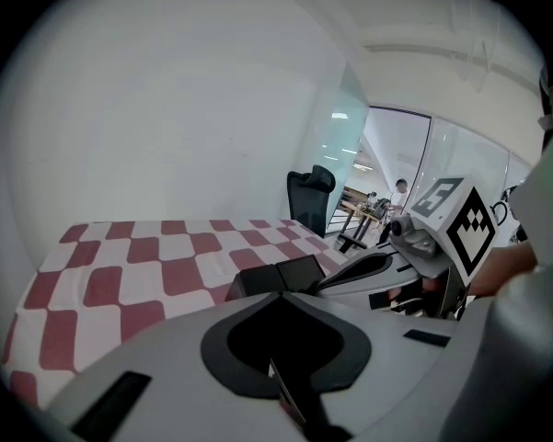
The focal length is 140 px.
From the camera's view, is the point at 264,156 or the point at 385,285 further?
the point at 264,156

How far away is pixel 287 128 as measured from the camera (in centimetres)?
102.0

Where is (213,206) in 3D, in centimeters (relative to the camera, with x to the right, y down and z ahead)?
(-45.5, -10.8, 96.0)

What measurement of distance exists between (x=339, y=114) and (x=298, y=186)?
1132 millimetres

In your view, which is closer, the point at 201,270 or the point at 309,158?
the point at 201,270

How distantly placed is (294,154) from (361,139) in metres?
1.301

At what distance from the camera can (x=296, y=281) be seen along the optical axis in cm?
15.0

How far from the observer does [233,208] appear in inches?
42.03

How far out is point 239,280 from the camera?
5.10 inches

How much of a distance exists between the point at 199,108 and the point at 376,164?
294.7cm

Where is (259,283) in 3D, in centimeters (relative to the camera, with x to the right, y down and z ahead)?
(-1.7, 6.2, 13.0)

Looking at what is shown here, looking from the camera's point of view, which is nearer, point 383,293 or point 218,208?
point 383,293

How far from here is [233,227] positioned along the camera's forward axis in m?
0.420

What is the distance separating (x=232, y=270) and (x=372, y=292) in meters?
0.235

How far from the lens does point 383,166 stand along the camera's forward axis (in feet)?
7.288

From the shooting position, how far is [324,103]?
42.38 inches

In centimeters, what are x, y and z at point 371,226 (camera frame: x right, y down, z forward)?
(197.5, 11.2, 254.9)

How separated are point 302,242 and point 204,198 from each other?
758 mm

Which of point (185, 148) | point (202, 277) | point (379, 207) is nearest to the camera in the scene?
point (202, 277)

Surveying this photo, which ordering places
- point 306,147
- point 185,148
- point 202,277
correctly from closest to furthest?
point 202,277, point 185,148, point 306,147

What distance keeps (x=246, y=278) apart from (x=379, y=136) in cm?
287.2

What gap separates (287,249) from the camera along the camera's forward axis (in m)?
0.392

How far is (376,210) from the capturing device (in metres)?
2.237
